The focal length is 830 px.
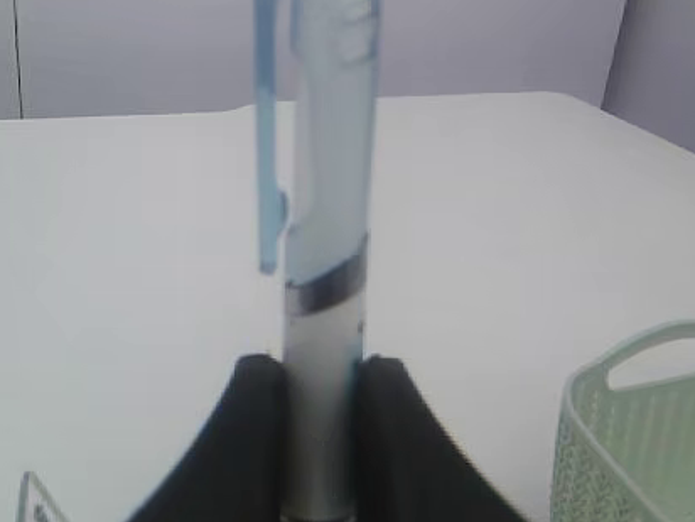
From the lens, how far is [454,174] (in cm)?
74.6

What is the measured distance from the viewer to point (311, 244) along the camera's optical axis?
0.10m

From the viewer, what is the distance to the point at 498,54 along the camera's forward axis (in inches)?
42.13

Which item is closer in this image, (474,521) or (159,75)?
(474,521)

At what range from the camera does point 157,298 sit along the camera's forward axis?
0.50 metres

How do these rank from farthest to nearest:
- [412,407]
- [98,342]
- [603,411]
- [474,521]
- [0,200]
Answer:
[0,200] > [98,342] > [603,411] > [412,407] > [474,521]

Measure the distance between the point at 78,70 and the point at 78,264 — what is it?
397 mm

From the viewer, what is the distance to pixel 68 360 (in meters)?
0.44

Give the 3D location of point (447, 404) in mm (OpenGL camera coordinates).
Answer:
(52, -75, -447)

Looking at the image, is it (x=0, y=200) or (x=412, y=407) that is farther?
(x=0, y=200)

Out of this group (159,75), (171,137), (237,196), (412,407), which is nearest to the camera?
(412,407)

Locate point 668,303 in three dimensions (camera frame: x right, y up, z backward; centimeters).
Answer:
(21.5, -2.7, -57.7)

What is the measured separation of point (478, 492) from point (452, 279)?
48.8 centimetres

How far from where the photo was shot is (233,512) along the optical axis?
8.1 centimetres

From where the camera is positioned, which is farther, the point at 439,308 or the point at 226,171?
the point at 226,171

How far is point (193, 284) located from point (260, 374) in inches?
16.45

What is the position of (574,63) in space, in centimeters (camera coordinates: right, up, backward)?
(30.8, 26.9, -113.3)

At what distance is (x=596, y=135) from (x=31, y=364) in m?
0.66

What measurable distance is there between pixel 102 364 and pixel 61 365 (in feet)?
0.07

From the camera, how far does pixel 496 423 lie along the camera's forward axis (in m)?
0.44

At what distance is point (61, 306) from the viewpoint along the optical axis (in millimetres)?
483

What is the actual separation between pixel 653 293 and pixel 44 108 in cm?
62.0

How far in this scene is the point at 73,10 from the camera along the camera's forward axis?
820 millimetres
